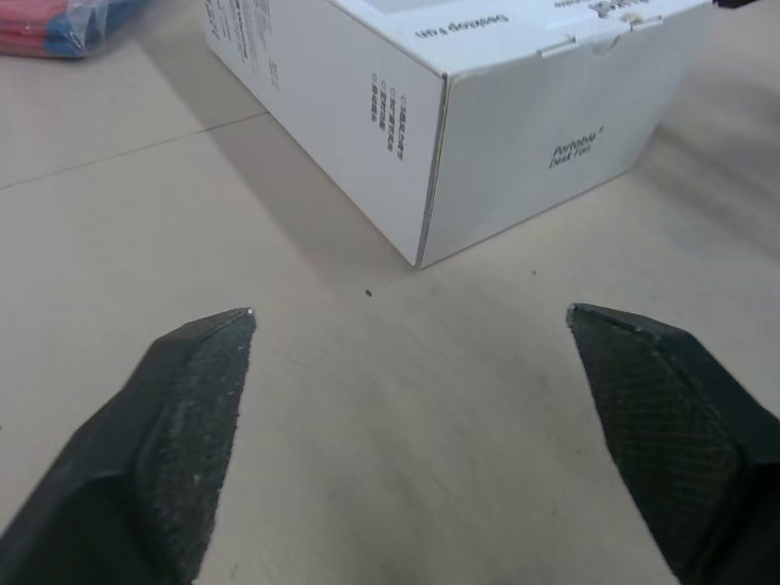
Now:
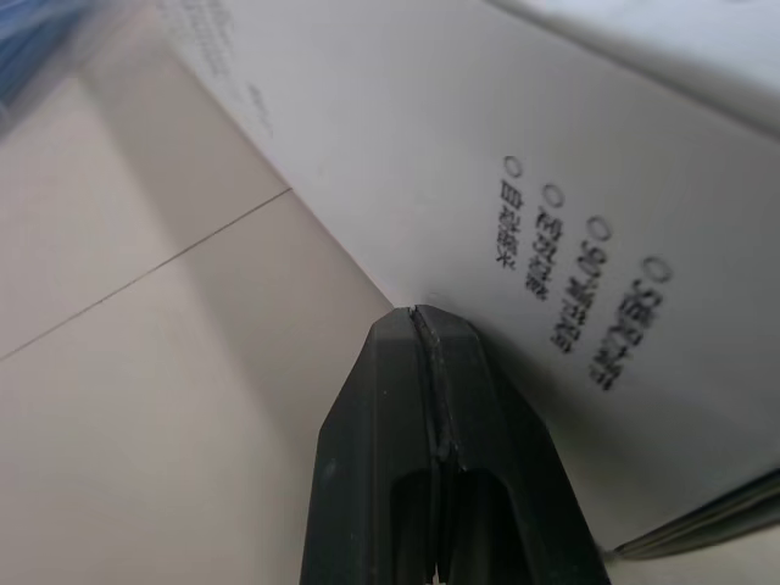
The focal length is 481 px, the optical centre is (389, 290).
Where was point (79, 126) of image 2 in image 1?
[150, 66]
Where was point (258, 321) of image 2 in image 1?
[249, 167]
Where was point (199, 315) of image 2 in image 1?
[218, 161]
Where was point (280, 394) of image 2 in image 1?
[256, 194]
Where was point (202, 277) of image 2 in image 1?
[222, 147]
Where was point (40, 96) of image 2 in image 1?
[123, 45]
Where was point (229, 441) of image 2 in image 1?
[228, 207]
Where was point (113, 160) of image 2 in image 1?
[172, 87]
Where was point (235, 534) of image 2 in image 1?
[227, 234]
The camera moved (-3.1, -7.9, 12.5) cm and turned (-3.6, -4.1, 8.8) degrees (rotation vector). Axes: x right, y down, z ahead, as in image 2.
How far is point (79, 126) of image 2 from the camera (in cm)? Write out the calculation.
Same point in image 1: (150, 66)
Lens distortion: small
With the camera's turn undone = (150, 66) rotated by (3.6, 4.1, -8.8) degrees = (152, 74)
Disparity in x = 152 - 79 = 73 px
Pixels from centre = 152 - 389 = -237 px
Depth = (focal length * move right - pixels from centre * move ahead) / disparity = (481 * (-3.1) - (-237) * 12.5) / 73 = (-1491.1 - (-2962.5)) / 73 = 1471.4 / 73 = 20.2 cm
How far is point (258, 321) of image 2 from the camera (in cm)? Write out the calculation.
Same point in image 1: (249, 167)
Lens distortion: small
With the camera's turn undone = (249, 167) rotated by (3.6, 4.1, -8.8) degrees = (264, 157)
Disparity in y = 157 - 321 = -164 px
Pixels from centre = 157 - 290 = -133 px
Depth = (focal length * move down - pixels from centre * move ahead) / disparity = (481 * (-7.9) - (-133) * 12.5) / (-164) = (-3799.9 - (-1662.5)) / (-164) = -2137.4 / (-164) = 13.0 cm
